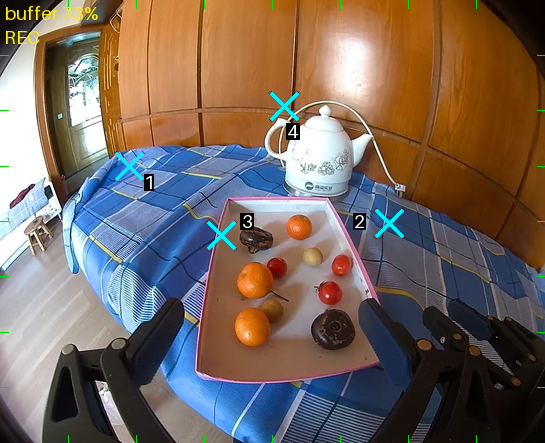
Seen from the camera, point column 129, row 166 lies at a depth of 0.592 meters.
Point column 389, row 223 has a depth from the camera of 0.373 meters.
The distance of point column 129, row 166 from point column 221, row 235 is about 0.570 meters.
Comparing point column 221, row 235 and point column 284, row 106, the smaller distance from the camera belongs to point column 221, row 235.
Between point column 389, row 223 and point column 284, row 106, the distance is 0.448 meters.
